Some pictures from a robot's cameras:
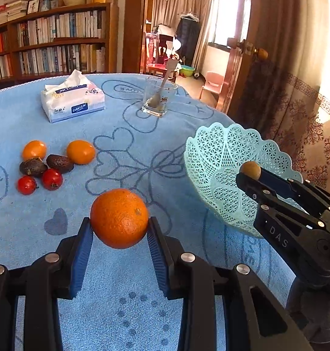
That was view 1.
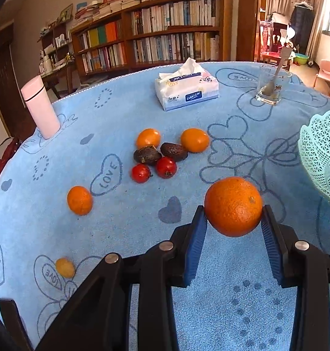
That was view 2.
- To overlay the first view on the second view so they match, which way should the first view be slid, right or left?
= right
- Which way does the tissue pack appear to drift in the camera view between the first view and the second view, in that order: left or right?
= right
